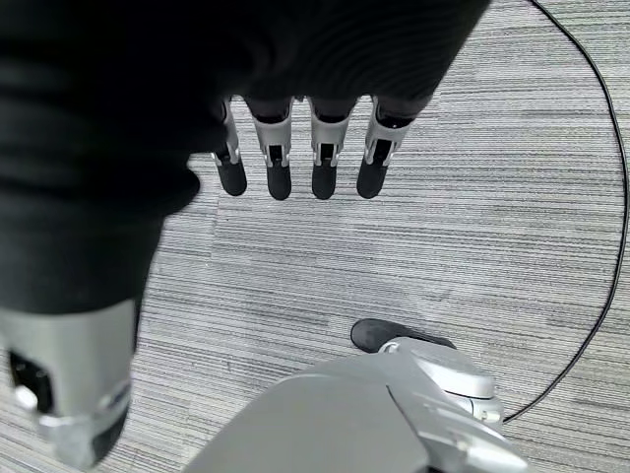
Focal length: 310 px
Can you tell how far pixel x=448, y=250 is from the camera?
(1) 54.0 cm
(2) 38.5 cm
1

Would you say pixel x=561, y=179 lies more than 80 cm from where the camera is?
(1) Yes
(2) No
2

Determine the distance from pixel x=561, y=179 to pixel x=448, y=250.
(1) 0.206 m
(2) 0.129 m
1

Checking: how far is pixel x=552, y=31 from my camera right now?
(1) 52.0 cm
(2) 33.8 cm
1

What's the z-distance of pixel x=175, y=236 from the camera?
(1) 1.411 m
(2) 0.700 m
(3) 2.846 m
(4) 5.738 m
2

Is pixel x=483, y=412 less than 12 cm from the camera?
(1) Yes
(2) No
2

